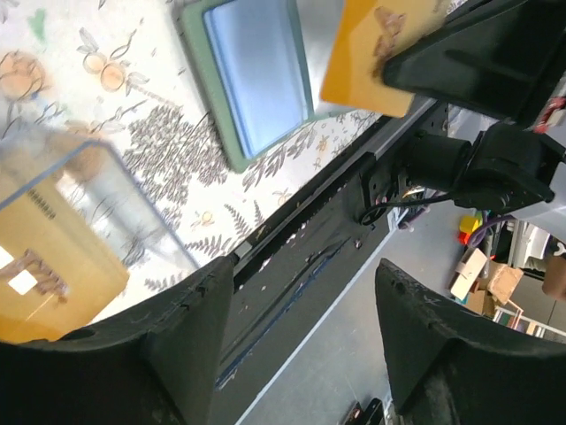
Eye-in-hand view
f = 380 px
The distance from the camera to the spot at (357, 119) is 36.3 centimetres.
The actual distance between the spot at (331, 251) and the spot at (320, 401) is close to 20.7 centimetres.
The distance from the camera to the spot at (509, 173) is 33.9 centimetres.
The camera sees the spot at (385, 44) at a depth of 18.9 centimetres.
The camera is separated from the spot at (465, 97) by 20.4 centimetres.
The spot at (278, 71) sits 26.0 centimetres from the camera.
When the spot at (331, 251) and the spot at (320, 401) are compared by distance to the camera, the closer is the spot at (331, 251).
